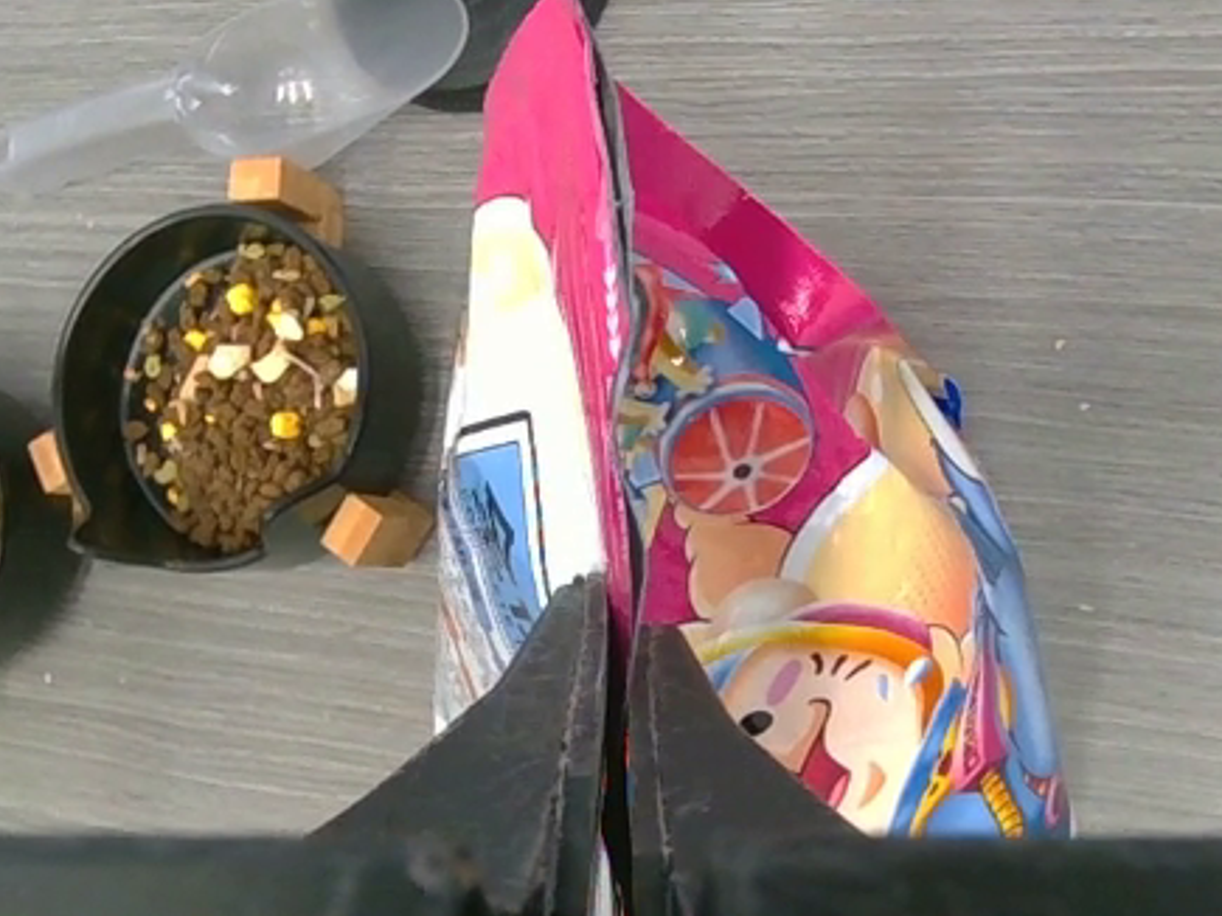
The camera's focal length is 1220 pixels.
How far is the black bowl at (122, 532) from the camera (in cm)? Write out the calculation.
True size ≈ 13.5 cm
Edges: (54, 405), (417, 364)
Size in the image = sqrt((417 - 54)^2 + (405 - 364)^2) = 365 px
Distance from the camera = focal length * true size / size in the image = 1220 * 13.5 / 365 = 45.1 cm
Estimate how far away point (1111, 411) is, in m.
0.39
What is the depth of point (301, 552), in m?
0.44
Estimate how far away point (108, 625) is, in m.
0.49
